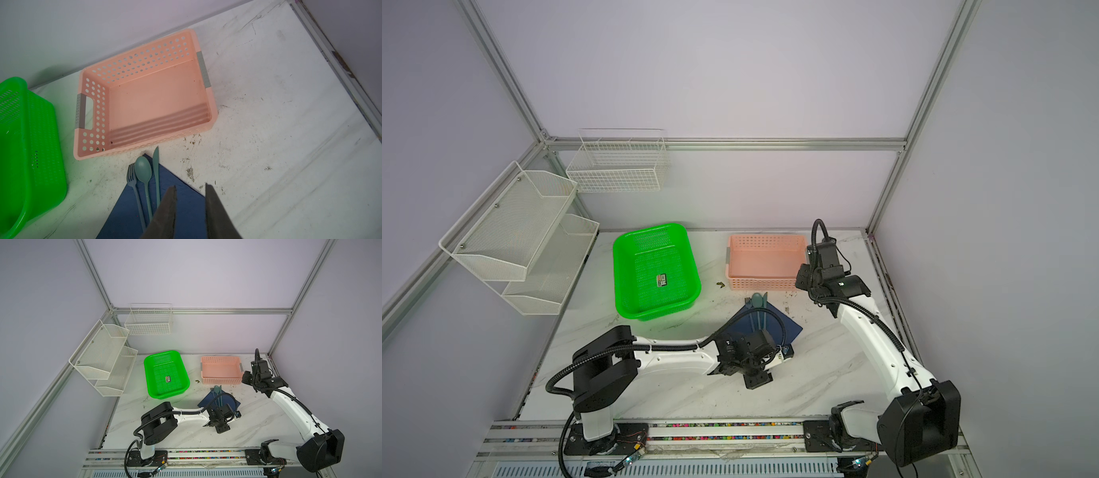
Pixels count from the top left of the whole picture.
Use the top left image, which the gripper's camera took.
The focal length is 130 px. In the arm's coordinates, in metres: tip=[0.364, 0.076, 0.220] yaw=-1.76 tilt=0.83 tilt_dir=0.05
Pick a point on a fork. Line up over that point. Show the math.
Fork: pixel (132, 180)
Spot straight below the gripper: (211, 174)
Gap right in the image ~ -0.175 m
Gap up in the image ~ -0.012 m
Image right, in the arm's axes = (cos(yaw), sin(yaw)) = (cos(-1.76), sin(-1.76)) = (-0.188, -0.982)
Image up, in the arm's axes = (-sin(yaw), cos(yaw)) = (0.982, -0.188)
Move = gap right * image right + gap up * image up = -0.175 * (-0.188, -0.982) + (-0.012) * (0.982, -0.188) = (0.021, 0.174) m
Goal = tip + move = (0.364, 0.076) + (0.021, 0.174) = (0.385, 0.250) m
Distance to move = sqrt(0.021**2 + 0.174**2) = 0.175 m
Lined up before the move (within 0.02 m)? 0.175 >= 0.02, so no
